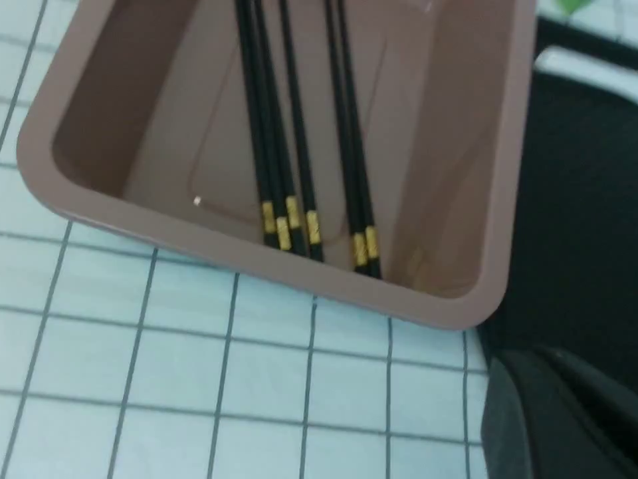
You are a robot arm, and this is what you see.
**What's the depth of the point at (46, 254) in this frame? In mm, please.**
319 mm

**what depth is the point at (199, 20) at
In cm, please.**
39.1 cm

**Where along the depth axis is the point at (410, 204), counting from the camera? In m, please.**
0.378 m

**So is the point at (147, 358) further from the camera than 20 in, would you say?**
Nope

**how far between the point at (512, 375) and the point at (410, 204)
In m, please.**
0.277 m

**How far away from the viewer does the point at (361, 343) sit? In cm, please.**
34.4 cm

